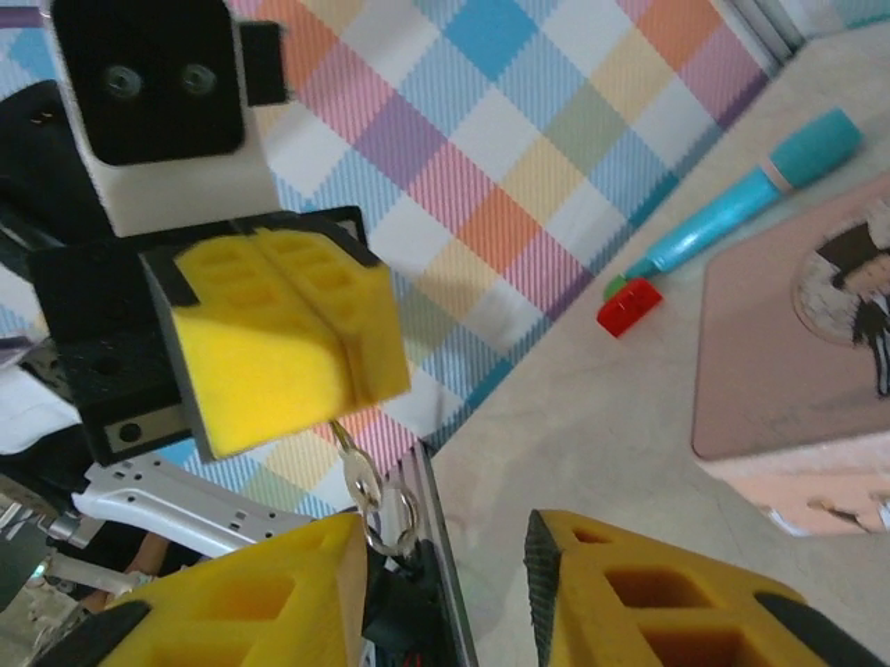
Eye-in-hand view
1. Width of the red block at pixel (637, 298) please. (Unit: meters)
0.036
